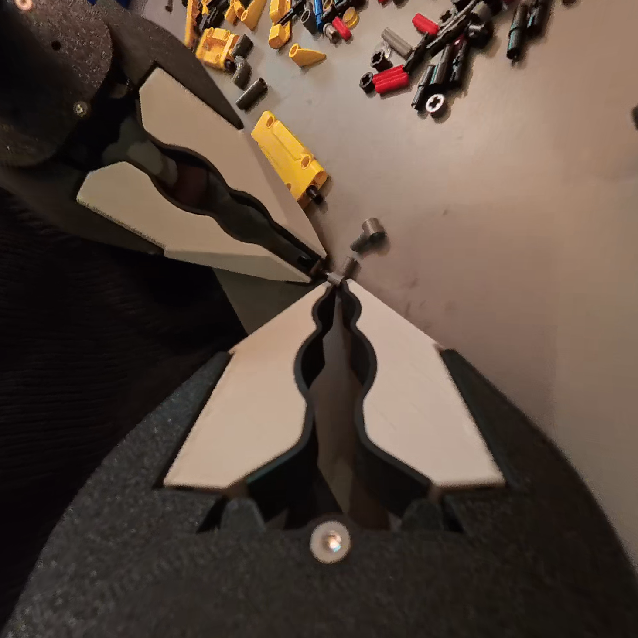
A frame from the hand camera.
What's the range from the camera to the spot at (49, 532)? Tell me briefly.

Approximately 18.1 centimeters.

What's the range from the camera to the spot at (308, 536)? Tell me briefly.

Approximately 5.3 centimeters.

What's the range from the camera to the spot at (459, 359)? Tell me briefly.

Approximately 9.2 centimeters.

What's the range from the camera to the spot at (184, 293)? Tell me briefly.

Approximately 25.0 centimeters.

